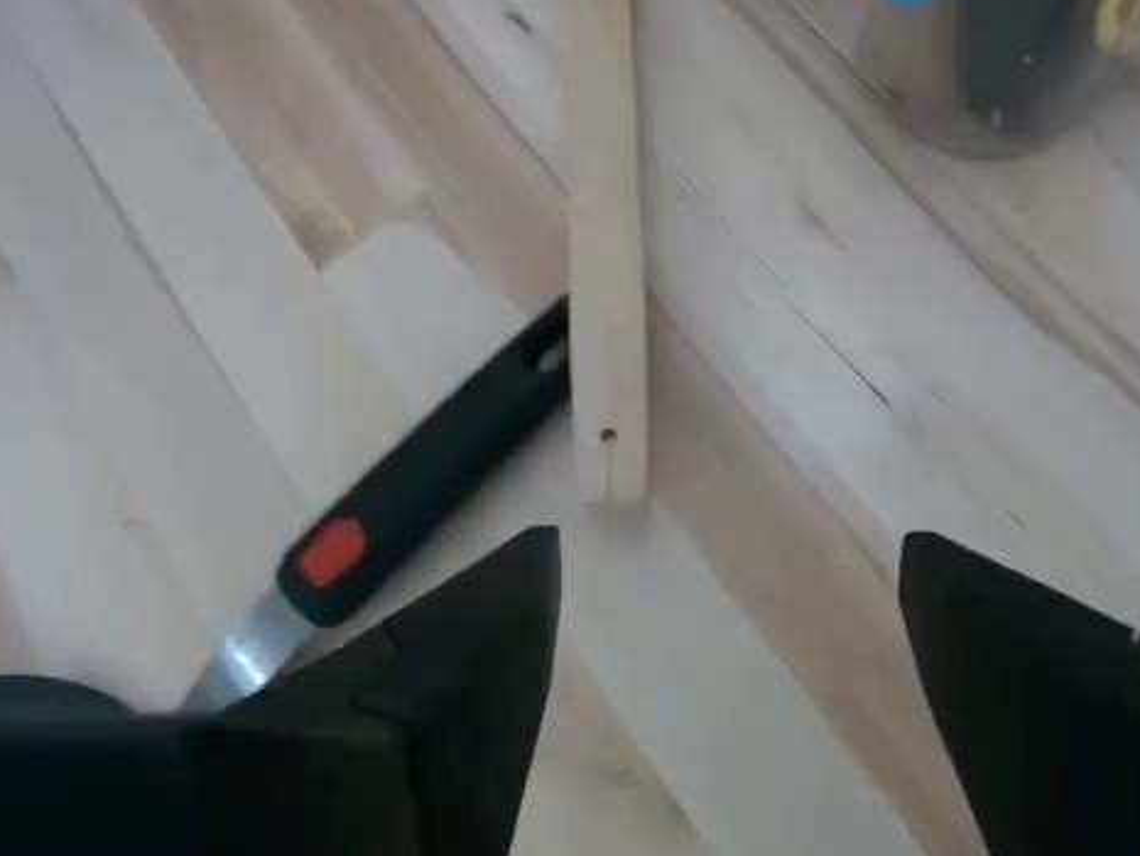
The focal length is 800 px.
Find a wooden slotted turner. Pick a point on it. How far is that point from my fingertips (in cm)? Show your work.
Where the fingertips would meet: pixel (735, 562), depth ≈ 10.9 cm
Wooden slotted turner: pixel (604, 349), depth ≈ 21.6 cm
Ahead = object depth - fingertip depth = 21.6 - 10.9 = 10.7 cm
Right of the fingertips ≈ -2.5 cm
Down from the fingertips ≈ -3.9 cm
Straight-line distance = sqrt(ahead^2 + right^2 + down^2) = sqrt(10.7^2 + (-2.5)^2 + (-3.9)^2) = 11.7 cm
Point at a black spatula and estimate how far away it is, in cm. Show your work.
Pixel: (403, 521)
Edge pixels: (354, 484), (418, 548)
Size in the image = sqrt((418 - 354)^2 + (548 - 484)^2) = 91 px
True size ≈ 2.5 cm
Depth = focal length * true size / size in the image = 800 * 2.5 / 91 = 22.0 cm
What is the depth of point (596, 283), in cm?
22.2
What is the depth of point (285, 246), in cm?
26.1
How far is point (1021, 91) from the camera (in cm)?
21.4
